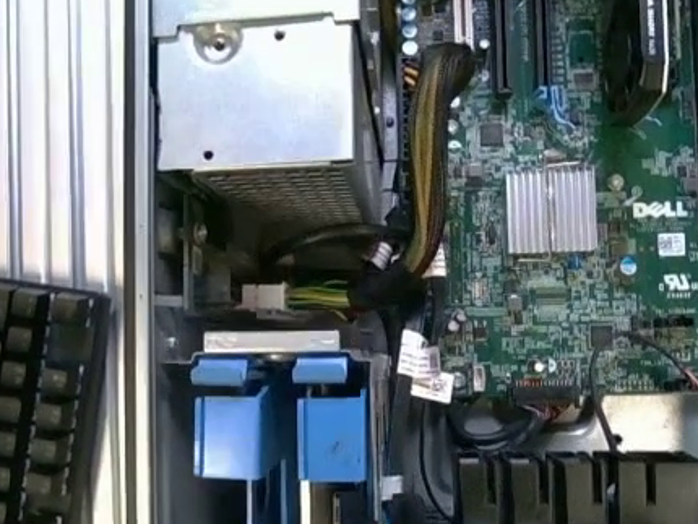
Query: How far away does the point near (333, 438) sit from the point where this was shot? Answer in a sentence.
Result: It's about 7.8 inches away.
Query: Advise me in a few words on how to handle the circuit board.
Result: Hold it by its edges, avoiding static.
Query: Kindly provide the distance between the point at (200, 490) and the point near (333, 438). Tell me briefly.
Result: Best guess: 2.5 inches.
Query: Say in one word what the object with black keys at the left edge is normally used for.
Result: Typing
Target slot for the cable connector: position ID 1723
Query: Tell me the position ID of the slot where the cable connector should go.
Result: The cable connector should go to position ID 1723.
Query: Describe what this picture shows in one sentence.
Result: The inside of an open Dell computer, with a green circuit board, a silver metal box, bundled cables and blue plastic parts, and part of a black keyboard at the left.
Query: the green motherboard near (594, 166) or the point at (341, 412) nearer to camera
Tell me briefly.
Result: Going with the point at (341, 412).
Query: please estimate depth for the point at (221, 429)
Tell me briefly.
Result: Approximately 7.9 inches.
